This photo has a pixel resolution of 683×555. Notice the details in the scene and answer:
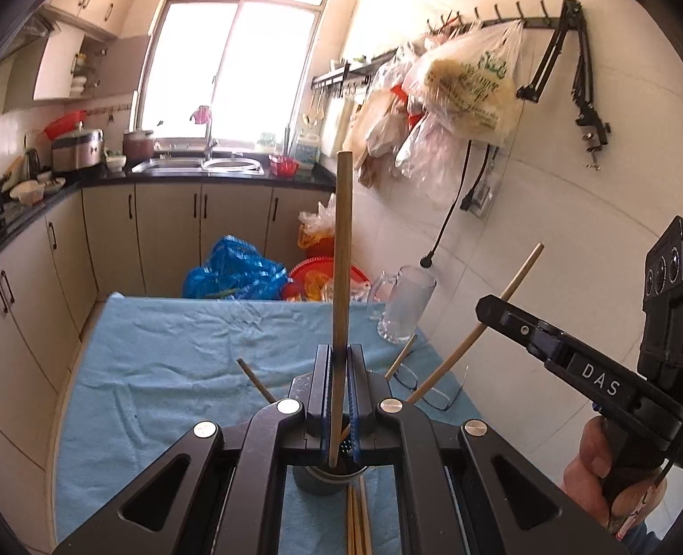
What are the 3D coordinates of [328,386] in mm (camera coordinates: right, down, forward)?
(-5, 39, 91)

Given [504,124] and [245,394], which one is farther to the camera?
[504,124]

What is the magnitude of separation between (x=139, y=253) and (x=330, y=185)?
1121mm

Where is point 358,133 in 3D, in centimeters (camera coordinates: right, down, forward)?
(6.8, -59.0, 100.6)

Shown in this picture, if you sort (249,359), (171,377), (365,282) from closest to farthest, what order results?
(171,377)
(249,359)
(365,282)

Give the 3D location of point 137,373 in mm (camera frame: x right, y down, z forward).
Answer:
(-322, 151, 320)

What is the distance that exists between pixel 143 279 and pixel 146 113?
114.2 cm

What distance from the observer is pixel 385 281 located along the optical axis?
0.53m

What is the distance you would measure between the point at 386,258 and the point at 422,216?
0.23 meters

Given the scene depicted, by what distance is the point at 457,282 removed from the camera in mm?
672

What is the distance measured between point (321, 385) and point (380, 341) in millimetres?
483

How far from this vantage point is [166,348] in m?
0.39

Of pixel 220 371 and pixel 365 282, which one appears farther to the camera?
pixel 365 282

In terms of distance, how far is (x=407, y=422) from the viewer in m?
0.07

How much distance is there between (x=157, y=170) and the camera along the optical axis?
1.10 metres

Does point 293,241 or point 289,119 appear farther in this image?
point 289,119

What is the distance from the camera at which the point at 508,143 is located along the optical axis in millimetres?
492

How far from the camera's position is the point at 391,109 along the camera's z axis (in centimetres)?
79.0

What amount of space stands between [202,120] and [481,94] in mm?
1458

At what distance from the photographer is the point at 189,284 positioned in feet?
2.36

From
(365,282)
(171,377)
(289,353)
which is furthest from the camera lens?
(365,282)

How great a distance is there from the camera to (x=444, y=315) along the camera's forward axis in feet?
2.34

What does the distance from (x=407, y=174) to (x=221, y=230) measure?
1.02 meters
